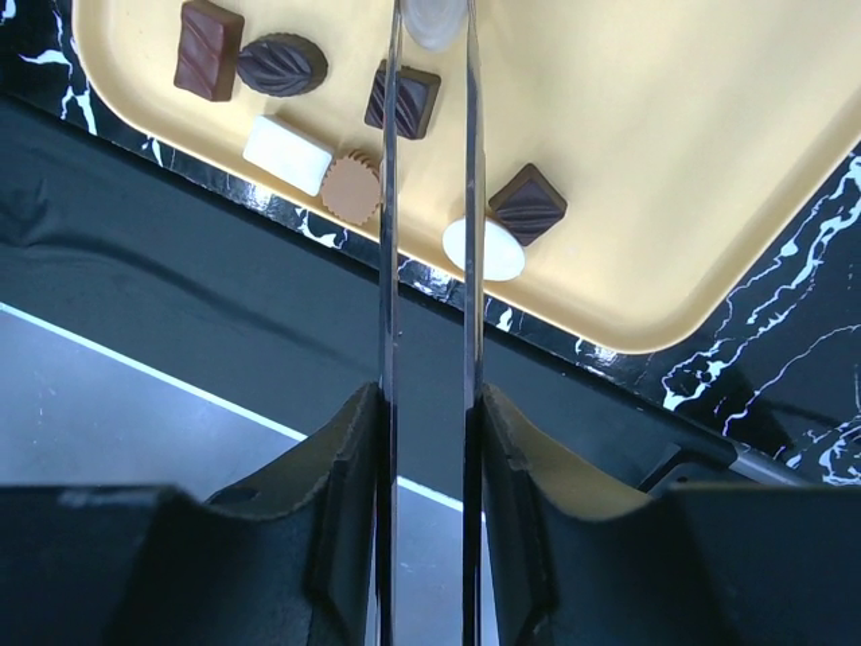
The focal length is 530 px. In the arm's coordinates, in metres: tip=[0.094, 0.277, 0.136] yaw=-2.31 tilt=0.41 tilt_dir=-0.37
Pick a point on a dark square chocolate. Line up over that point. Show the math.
Dark square chocolate: pixel (420, 86)
Where the gripper would land: (468, 261)
Offset right in the picture ≈ -0.021 m
Offset up in the picture ≈ 0.073 m
Picture right, in the arm's axes = (cos(yaw), sin(yaw)) = (cos(-2.31), sin(-2.31)) = (-0.674, -0.739)
Picture up, in the arm's axes = (-sin(yaw), cos(yaw)) = (0.739, -0.674)
Move = offset right × picture right + offset up × picture up = -0.021 × (-0.674, -0.739) + 0.073 × (0.739, -0.674) = (0.068, -0.034) m
Target = tip + move = (0.094, 0.277) + (0.068, -0.034) = (0.162, 0.243) m
Distance to move = √(0.068² + (-0.034)²) = 0.076 m
Lined up already (within 0.02 m)? 0.076 ≥ 0.02, so no
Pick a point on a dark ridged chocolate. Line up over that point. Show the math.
Dark ridged chocolate: pixel (283, 66)
Where the gripper would land: (468, 261)
Offset right in the picture ≈ -0.077 m
Offset up in the picture ≈ 0.081 m
Picture right, in the arm's axes = (cos(yaw), sin(yaw)) = (cos(-2.31), sin(-2.31)) = (-0.674, -0.739)
Picture up, in the arm's axes = (-sin(yaw), cos(yaw)) = (0.739, -0.674)
Move = offset right × picture right + offset up × picture up = -0.077 × (-0.674, -0.739) + 0.081 × (0.739, -0.674) = (0.112, 0.002) m
Target = tip + move = (0.094, 0.277) + (0.112, 0.002) = (0.206, 0.279) m
Distance to move = √(0.112² + 0.002²) = 0.112 m
Lined up already (within 0.02 m)? 0.112 ≥ 0.02, so no
